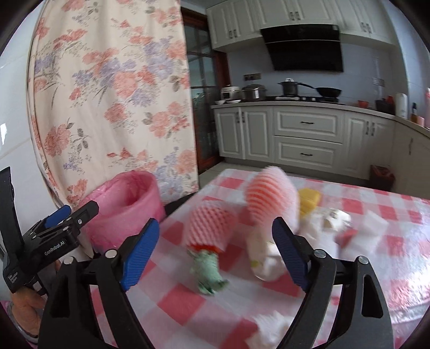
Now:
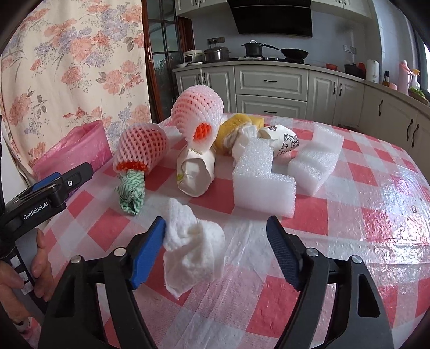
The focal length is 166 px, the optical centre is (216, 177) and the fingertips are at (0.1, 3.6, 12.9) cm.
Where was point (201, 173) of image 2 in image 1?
[277, 264]
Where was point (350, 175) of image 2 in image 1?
[386, 250]
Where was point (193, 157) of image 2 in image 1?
[273, 254]
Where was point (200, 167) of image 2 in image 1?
[277, 260]
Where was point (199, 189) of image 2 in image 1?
[273, 276]
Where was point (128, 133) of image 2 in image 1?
[200, 213]
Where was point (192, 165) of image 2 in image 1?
[271, 260]
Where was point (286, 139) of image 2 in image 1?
[344, 226]
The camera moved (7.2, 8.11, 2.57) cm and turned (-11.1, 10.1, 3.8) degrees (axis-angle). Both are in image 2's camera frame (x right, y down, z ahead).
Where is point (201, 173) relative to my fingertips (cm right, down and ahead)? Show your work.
Match in image 1: (277, 264)
Lens distortion: too large to triangulate
Depth ≈ 20.0 cm
Right of the camera = (x − centre x) × depth / focal length = (201 − 216) × 20.0 / 166 = -1.8 cm
Down from the camera = (y − centre y) × depth / focal length = (173 − 177) × 20.0 / 166 = -0.5 cm
From the fingertips = (right, down, depth) − fingertips = (-1.8, -0.5, 20.0) − (0.1, 3.6, 12.9) = (-1.9, -4.1, 7.1) cm
Between the fingers? no
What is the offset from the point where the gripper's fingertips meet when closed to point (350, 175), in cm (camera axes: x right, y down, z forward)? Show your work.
Match in image 1: (386, 250)
Lens distortion: too large to triangulate
Depth ≈ 20.7 cm
Right of the camera ≈ 22.1 cm
Down from the camera ≈ -0.3 cm
From the fingertips = (right, down, depth) − fingertips = (22.1, -0.3, 20.7) − (0.1, 3.6, 12.9) = (22.0, -3.9, 7.8) cm
Between the fingers? no
